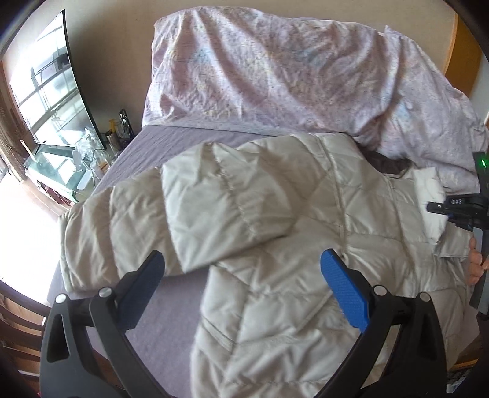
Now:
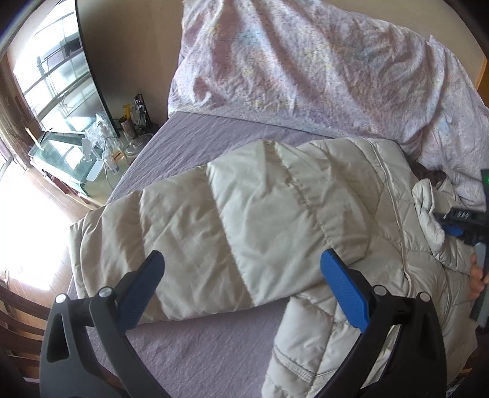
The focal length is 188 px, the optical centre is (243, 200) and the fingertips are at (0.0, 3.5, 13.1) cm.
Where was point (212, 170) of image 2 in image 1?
[164, 169]
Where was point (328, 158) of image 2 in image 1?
[262, 152]
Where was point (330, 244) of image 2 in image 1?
[246, 221]
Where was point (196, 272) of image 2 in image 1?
[142, 243]
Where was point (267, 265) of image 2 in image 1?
[192, 237]
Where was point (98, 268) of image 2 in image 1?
[76, 245]
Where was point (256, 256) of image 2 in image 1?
[184, 230]
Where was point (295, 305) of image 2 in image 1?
[214, 273]
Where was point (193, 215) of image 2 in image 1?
[145, 202]
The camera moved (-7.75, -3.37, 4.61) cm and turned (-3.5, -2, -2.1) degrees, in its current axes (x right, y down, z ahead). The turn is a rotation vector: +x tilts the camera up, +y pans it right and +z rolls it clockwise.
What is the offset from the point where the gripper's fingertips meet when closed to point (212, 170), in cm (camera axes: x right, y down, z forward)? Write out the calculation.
Match in image 1: (164, 169)
Lens distortion: too large to triangulate
Depth ≈ 24.2 cm
Right of the camera = (x - centre x) · depth / focal length = (212 - 243) · 24.2 / 188 = -4.0 cm
Down from the camera = (y - centre y) · depth / focal length = (170 - 200) · 24.2 / 188 = -3.9 cm
Offset = (right, down, depth) - fingertips = (-4.0, -3.9, 24.2) - (0.0, 3.5, 13.1) = (-4.0, -7.4, 11.1) cm
Is that point where the fingertips would close? no
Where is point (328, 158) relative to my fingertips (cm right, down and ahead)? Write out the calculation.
Match in image 1: (262, 152)
Lens distortion: too large to triangulate
Depth ≈ 24.7 cm
Right of the camera ≈ 12.4 cm
Down from the camera ≈ -6.0 cm
Offset = (right, down, depth) - fingertips = (12.4, -6.0, 24.7) - (0.0, 3.5, 13.1) = (12.4, -9.5, 11.6) cm
Is that point where the fingertips would close? no
